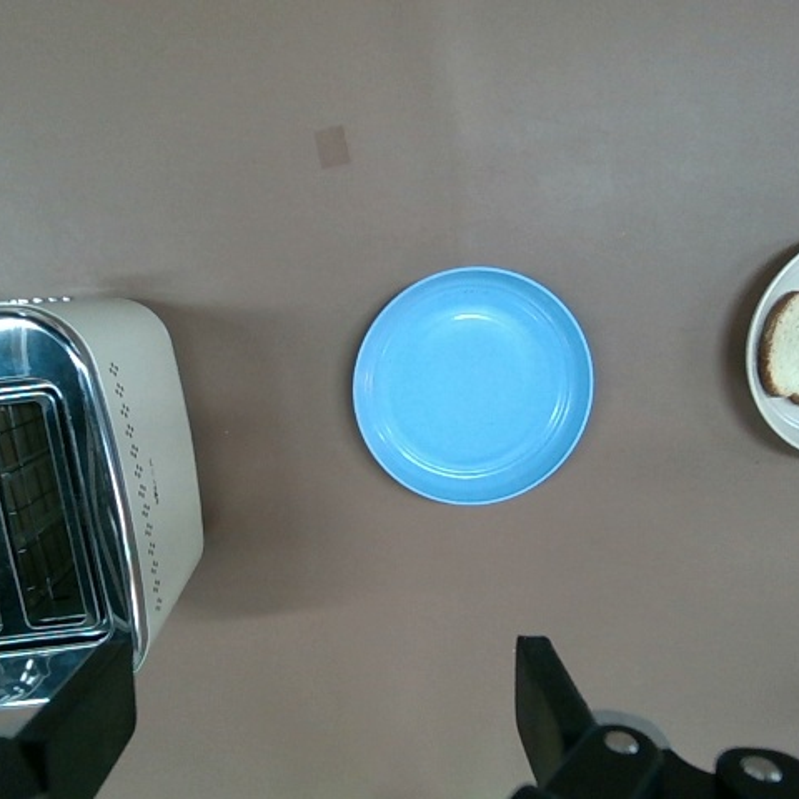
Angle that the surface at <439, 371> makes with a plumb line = 89 degrees
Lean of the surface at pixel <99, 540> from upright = 88 degrees
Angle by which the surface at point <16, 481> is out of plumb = 3 degrees
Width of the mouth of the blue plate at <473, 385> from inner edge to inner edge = 185 millimeters
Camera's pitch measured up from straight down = 11 degrees
